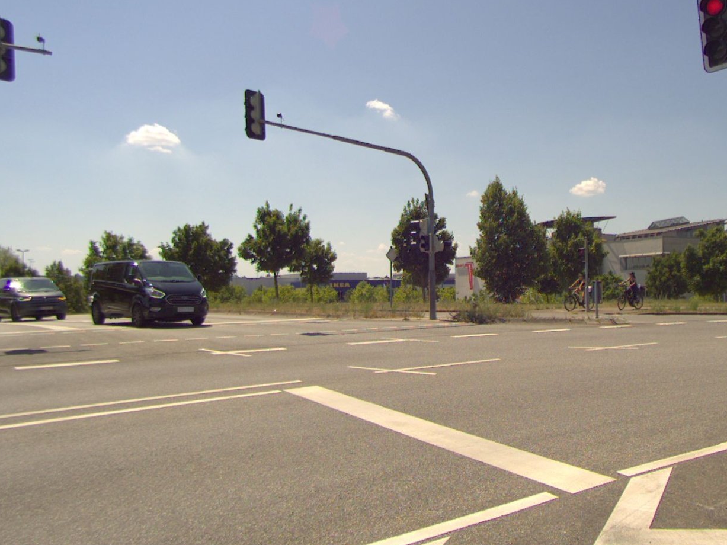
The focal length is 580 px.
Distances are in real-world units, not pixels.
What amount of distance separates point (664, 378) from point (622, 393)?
1.56 m

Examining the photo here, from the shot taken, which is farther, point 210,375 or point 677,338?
point 677,338

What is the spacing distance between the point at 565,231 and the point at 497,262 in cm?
1066

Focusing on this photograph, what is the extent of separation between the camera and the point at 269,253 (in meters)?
47.0

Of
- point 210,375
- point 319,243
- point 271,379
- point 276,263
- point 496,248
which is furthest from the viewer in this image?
point 319,243

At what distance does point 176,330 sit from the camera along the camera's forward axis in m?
14.7

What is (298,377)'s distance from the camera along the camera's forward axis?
26.4 feet

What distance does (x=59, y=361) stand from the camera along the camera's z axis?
375 inches

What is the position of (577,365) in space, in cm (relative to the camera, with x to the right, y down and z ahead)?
(354, 147, 935)

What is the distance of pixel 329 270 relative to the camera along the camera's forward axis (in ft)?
189

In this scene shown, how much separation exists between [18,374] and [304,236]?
134ft

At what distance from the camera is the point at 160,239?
194ft

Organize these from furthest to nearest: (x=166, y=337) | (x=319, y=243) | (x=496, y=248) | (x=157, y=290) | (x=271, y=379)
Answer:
(x=319, y=243), (x=496, y=248), (x=157, y=290), (x=166, y=337), (x=271, y=379)

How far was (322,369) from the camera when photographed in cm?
878

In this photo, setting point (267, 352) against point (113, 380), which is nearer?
point (113, 380)

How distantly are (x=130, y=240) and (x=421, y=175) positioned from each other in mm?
51628

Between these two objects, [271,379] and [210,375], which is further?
[210,375]

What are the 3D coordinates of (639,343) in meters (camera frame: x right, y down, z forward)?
(6.06, 1.49, 12.32)

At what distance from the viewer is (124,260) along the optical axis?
63.5 metres

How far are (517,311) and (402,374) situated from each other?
12.0 meters

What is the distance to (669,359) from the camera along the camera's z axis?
9940 millimetres

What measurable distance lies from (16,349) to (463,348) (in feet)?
26.6

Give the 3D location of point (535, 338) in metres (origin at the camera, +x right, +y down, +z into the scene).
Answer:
(3.96, 1.45, 13.06)
